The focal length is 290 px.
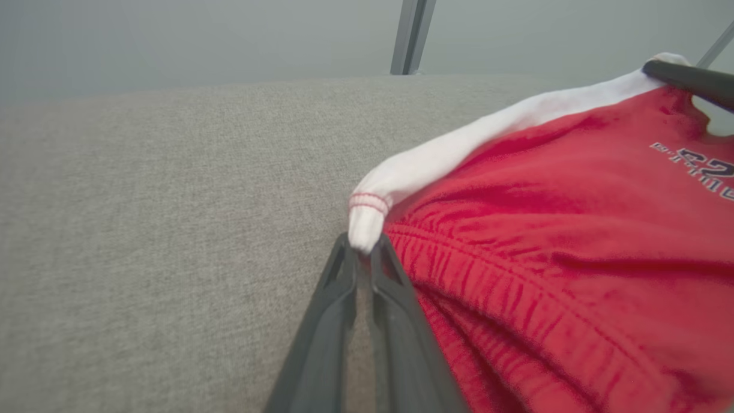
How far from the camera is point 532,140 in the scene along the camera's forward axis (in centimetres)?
16.9

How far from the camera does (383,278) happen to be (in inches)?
3.18

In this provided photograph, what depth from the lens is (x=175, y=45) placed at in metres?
0.428

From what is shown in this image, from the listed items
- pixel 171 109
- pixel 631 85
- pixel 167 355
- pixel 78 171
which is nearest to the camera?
pixel 167 355

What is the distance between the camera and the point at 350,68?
54.5 centimetres

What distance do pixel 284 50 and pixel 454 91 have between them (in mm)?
343

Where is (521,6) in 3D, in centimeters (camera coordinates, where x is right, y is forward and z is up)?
(30.1, 57.1, 38.9)

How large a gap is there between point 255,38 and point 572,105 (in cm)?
44.8

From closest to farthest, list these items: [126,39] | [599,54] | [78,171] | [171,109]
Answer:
[78,171], [171,109], [126,39], [599,54]

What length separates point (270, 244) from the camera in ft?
0.386

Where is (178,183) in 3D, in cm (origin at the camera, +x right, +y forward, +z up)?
(-8.8, 13.7, 1.0)

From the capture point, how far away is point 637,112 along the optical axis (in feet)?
0.646

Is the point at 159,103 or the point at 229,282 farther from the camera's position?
the point at 159,103

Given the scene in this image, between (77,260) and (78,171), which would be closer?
(77,260)

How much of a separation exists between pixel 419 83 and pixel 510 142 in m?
0.134

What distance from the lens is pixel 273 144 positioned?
0.167 m

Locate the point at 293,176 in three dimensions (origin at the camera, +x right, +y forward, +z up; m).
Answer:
(-0.036, 0.149, 0.015)

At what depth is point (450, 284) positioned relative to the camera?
98 millimetres

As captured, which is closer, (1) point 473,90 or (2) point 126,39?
(1) point 473,90

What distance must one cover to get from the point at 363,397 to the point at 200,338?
5.4 centimetres

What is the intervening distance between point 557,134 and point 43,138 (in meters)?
0.295

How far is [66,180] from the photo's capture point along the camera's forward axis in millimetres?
133
